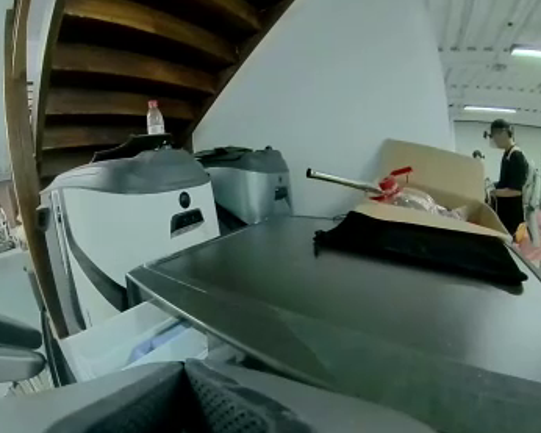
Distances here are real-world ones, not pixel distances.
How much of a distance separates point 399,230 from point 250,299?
391 millimetres

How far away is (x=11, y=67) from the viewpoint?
74.2 cm

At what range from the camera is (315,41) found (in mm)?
1365

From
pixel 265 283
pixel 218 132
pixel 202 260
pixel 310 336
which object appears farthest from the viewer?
pixel 218 132

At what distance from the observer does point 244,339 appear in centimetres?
18.3

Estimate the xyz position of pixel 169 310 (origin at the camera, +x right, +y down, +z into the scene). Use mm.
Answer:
(-111, 108, 238)

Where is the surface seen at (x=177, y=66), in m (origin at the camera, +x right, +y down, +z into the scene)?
(-0.536, -1.001, 1.346)

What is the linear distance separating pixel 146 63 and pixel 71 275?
4.147 ft

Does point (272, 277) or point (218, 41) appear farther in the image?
point (218, 41)

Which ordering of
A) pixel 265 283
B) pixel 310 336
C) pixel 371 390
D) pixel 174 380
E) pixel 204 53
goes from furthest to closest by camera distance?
pixel 204 53 → pixel 265 283 → pixel 310 336 → pixel 371 390 → pixel 174 380

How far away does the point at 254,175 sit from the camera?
46.26 inches

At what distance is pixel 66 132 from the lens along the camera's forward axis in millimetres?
1107

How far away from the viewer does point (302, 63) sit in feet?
4.703

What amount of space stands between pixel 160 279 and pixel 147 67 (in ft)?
4.637

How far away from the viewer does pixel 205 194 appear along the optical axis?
2.647 feet

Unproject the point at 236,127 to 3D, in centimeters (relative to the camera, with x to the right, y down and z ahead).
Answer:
(-22.4, -66.2, 172.0)

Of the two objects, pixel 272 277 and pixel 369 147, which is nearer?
pixel 272 277

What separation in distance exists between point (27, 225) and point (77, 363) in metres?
1.404

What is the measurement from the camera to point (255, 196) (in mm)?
1192

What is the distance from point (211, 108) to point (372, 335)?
1.891 meters

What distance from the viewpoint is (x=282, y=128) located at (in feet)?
5.244

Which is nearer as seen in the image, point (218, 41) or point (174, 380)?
point (174, 380)

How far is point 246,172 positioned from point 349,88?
2.741ft
